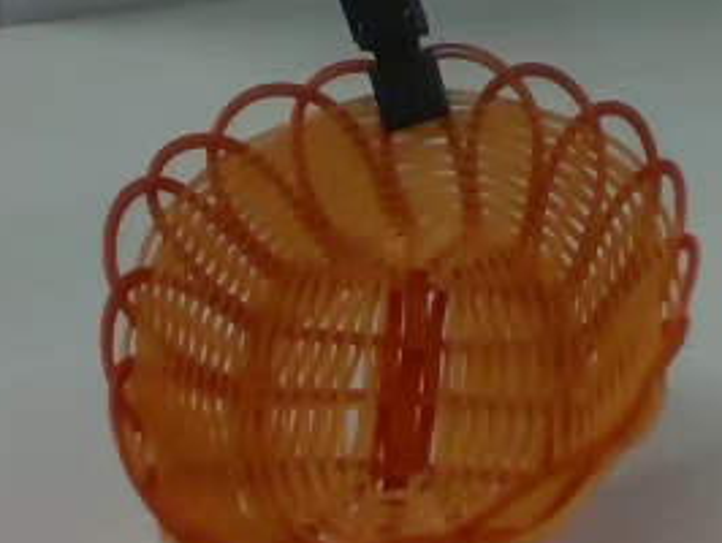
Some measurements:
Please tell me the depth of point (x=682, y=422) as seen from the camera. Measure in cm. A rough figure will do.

approximately 48 centimeters

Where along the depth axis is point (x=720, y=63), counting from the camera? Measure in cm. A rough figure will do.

approximately 75 centimeters

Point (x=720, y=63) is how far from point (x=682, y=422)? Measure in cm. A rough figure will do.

approximately 31 centimeters

